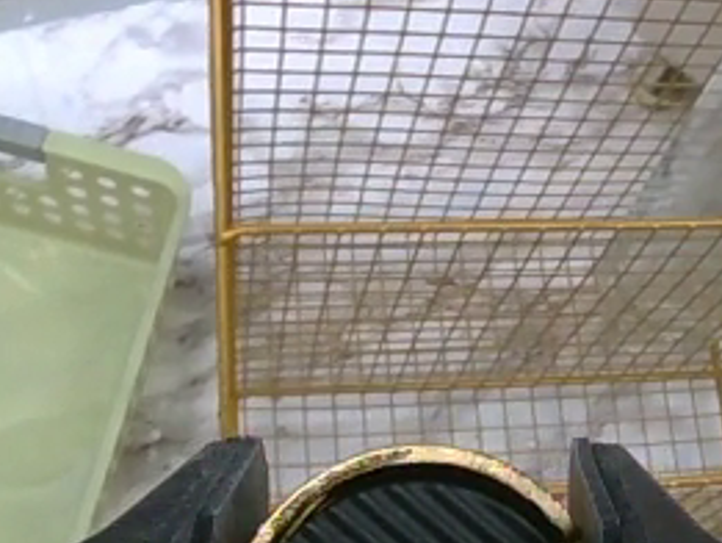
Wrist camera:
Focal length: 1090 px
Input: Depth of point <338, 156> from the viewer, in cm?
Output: 57.9 centimetres.
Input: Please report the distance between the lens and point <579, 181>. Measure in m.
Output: 0.579 metres.
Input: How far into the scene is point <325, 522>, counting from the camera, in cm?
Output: 11.3 centimetres.
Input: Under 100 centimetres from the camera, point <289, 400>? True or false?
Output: True.
